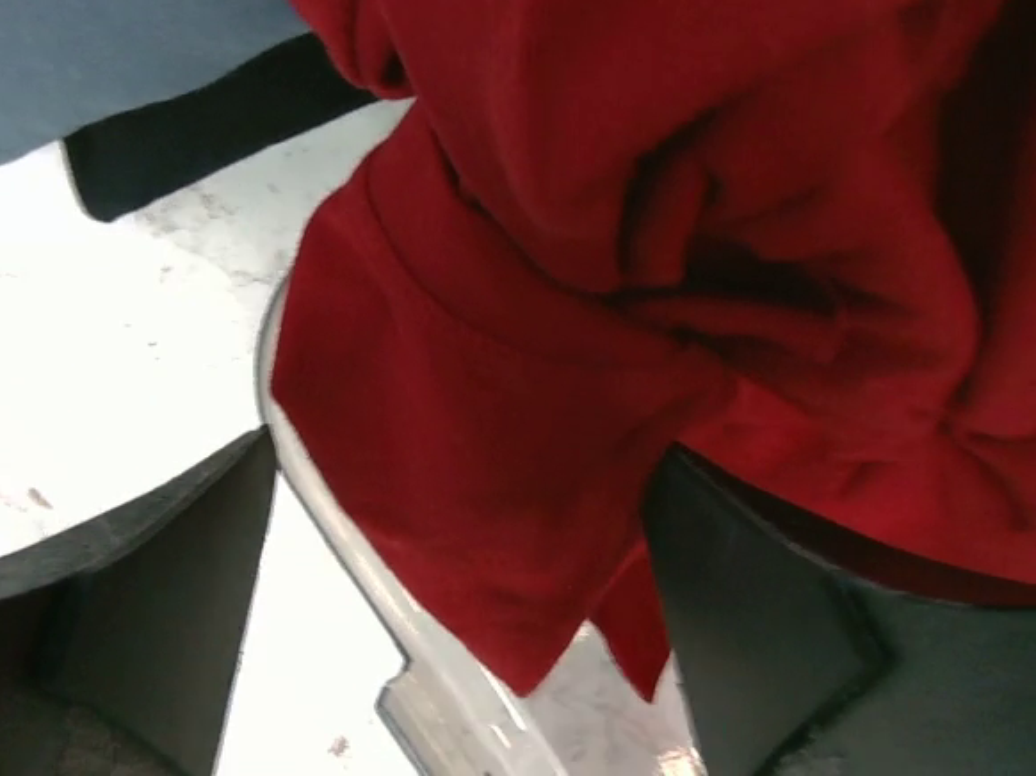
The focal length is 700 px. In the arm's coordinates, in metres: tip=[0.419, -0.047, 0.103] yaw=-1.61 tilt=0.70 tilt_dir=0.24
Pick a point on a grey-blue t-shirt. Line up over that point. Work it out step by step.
Grey-blue t-shirt: at (57, 29)
Spot straight below the gripper: (454, 447)
Offset right in the picture: about -0.097 m
Offset up in the picture: about 0.092 m
Picture right, in the arm's axes = (cos(yaw), sin(yaw)) = (cos(-1.61), sin(-1.61)) = (-0.039, -0.999)
Picture up, in the arm's axes = (-sin(yaw), cos(yaw)) = (0.999, -0.039)
Move = offset right * picture right + offset up * picture up = -0.097 * (-0.039, -0.999) + 0.092 * (0.999, -0.039) = (0.096, 0.093) m
Target = tip + move = (0.419, -0.047) + (0.096, 0.093) = (0.515, 0.046) m
Distance to move = sqrt(0.096^2 + 0.093^2) = 0.134 m
Lined up already (within 0.02 m)? 0.134 >= 0.02, so no
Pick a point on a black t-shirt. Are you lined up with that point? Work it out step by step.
Black t-shirt: at (200, 145)
Spot straight below the gripper: (454, 447)
Offset right in the picture: about -0.095 m
Offset up in the picture: about 0.070 m
Picture right, in the arm's axes = (cos(yaw), sin(yaw)) = (cos(-1.61), sin(-1.61)) = (-0.039, -0.999)
Picture up, in the arm's axes = (-sin(yaw), cos(yaw)) = (0.999, -0.039)
Move = offset right * picture right + offset up * picture up = -0.095 * (-0.039, -0.999) + 0.070 * (0.999, -0.039) = (0.074, 0.092) m
Target = tip + move = (0.419, -0.047) + (0.074, 0.092) = (0.493, 0.045) m
Distance to move = sqrt(0.074^2 + 0.092^2) = 0.118 m
Lined up (within 0.02 m)? 0.118 >= 0.02, so no
